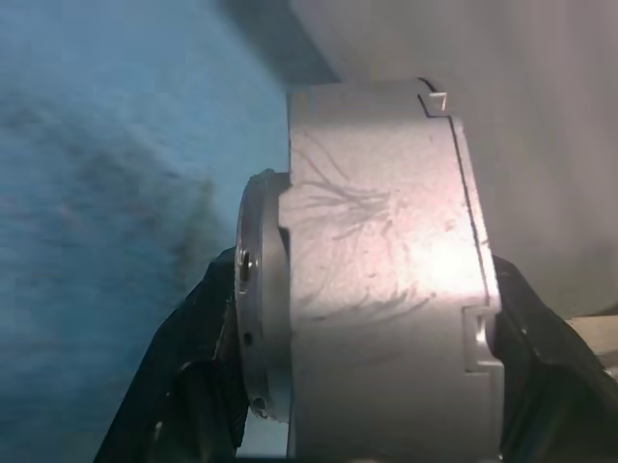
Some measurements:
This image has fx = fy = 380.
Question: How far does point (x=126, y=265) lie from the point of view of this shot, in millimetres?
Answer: About 160 millimetres.

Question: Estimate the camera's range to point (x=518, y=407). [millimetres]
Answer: About 64 millimetres.

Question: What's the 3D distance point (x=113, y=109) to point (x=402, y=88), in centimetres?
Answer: About 17.8 centimetres.

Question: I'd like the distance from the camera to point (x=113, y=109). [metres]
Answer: About 0.201 metres.

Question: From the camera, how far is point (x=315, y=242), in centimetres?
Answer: About 6.3 centimetres.

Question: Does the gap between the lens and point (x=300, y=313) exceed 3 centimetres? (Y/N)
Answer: Y.

